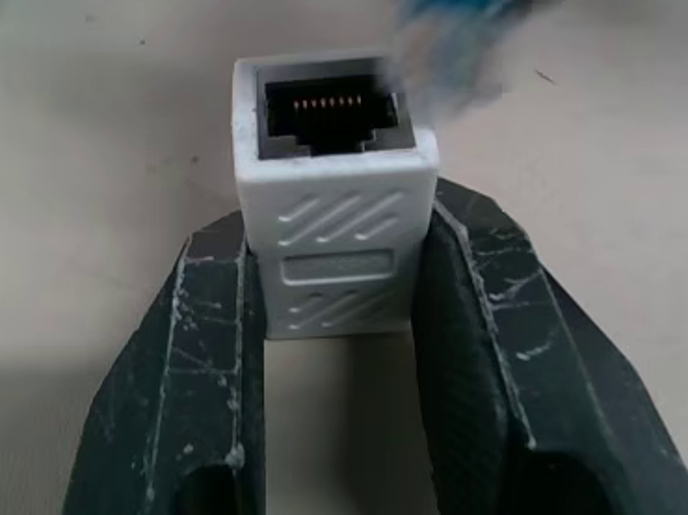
> The white coupler at (333,192) — depth? Answer in a sentence.
The camera sees the white coupler at (333,192) at a depth of 0.076 meters.
> How far does the camera sit from the surface at (298,75)? Answer in a sentence.
The surface at (298,75) sits 0.082 meters from the camera.
> Which one is more distant from the lens: the surface at (277,502) or the surface at (168,199)? Answer in a sentence.
Between the surface at (168,199) and the surface at (277,502), the one that lies farther from the camera is the surface at (168,199).
> whether the surface at (406,264) is farther from the viewer than the surface at (649,190)
no
